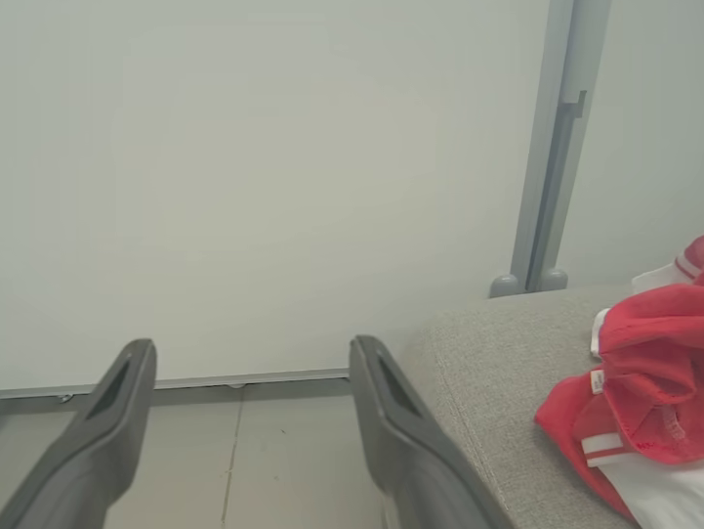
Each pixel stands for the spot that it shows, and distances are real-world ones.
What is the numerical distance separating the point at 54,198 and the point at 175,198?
177mm

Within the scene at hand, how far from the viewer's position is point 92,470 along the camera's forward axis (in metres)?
0.068

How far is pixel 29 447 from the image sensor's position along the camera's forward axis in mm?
735

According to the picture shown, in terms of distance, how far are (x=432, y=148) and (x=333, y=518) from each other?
515mm

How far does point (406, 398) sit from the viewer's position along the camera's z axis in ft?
0.317

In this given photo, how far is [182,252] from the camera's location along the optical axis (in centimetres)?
69.8

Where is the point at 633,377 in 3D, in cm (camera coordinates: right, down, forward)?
(13.6, 5.6, 27.0)

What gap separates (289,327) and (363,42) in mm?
432

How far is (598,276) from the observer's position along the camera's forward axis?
2.694 feet

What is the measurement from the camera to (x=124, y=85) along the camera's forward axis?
57.7 cm

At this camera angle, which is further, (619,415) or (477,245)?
(477,245)

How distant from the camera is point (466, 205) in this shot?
2.420 ft

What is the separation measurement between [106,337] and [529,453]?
26.08 inches

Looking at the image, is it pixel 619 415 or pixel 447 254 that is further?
pixel 447 254

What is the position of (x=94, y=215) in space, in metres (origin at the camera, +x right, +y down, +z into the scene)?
(-0.374, -0.072, 0.647)

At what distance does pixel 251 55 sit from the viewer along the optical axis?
59.2cm

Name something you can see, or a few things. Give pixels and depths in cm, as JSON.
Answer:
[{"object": "seat", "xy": [493, 378], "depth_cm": 40.6}]

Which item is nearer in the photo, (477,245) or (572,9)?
(572,9)
